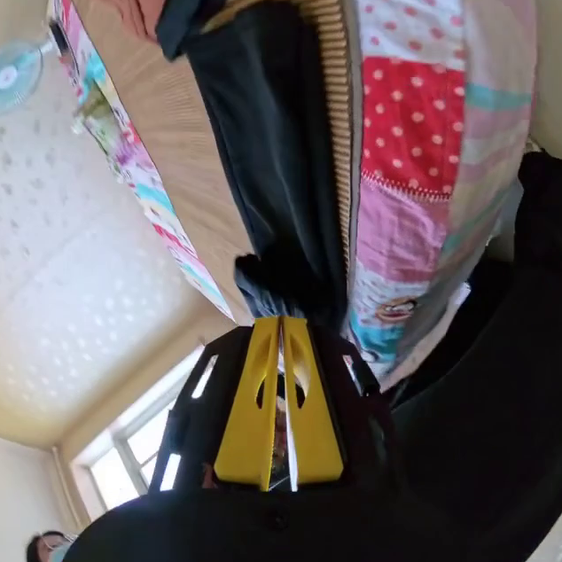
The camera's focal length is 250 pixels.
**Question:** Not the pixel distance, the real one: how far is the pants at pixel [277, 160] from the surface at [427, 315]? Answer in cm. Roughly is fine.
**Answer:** Looks like 25 centimetres.

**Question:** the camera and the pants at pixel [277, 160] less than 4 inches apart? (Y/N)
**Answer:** N

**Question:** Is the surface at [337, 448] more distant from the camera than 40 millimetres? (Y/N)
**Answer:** Y

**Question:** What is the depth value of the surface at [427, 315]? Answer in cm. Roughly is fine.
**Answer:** Maybe 28 centimetres.

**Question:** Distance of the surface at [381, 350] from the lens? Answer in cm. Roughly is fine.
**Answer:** It's about 31 centimetres away.

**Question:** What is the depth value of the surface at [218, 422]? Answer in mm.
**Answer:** The surface at [218, 422] sits about 64 millimetres away.

